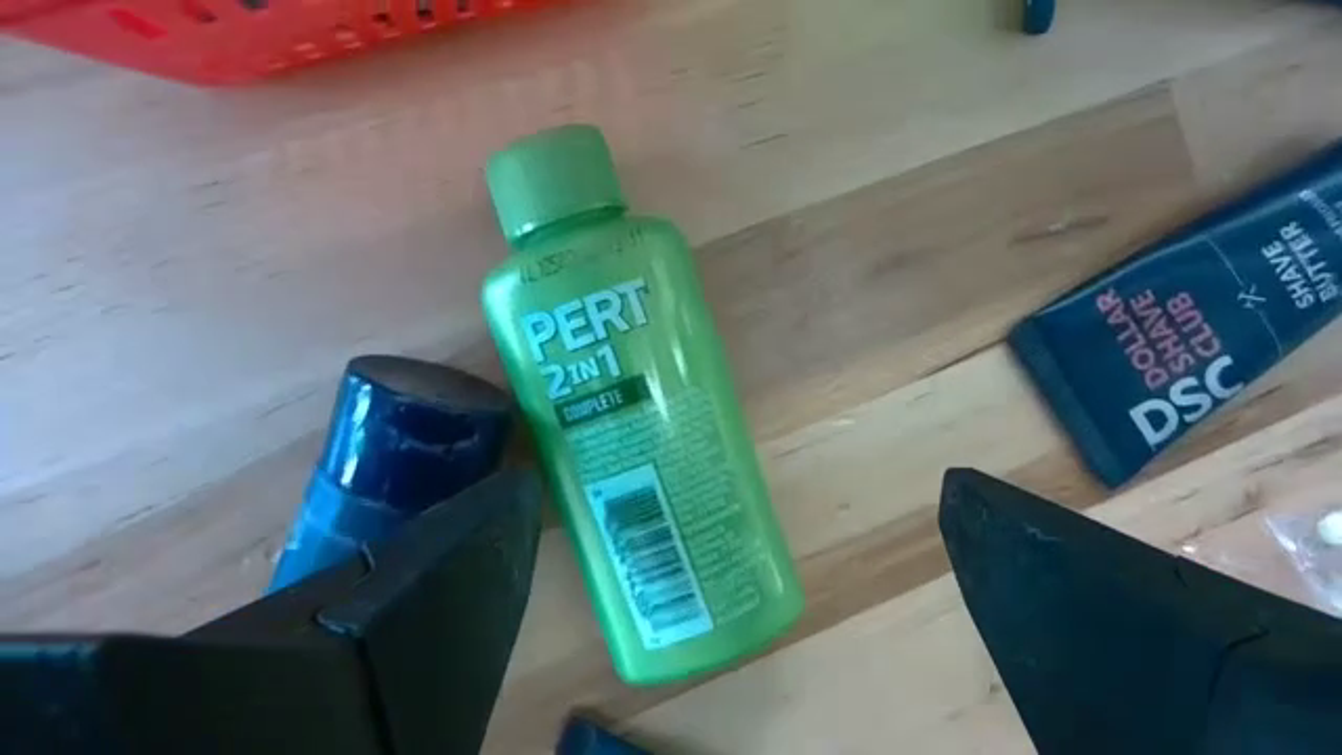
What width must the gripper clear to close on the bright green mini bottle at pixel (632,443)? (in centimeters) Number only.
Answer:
3.5
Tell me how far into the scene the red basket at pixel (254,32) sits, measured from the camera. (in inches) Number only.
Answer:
4.1
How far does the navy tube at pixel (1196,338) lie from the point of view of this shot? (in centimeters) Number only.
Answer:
14.6
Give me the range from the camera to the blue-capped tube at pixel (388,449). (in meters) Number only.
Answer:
0.103
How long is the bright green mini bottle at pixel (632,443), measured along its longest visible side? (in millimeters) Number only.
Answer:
94
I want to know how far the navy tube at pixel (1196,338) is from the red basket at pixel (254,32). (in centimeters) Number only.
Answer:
18.7
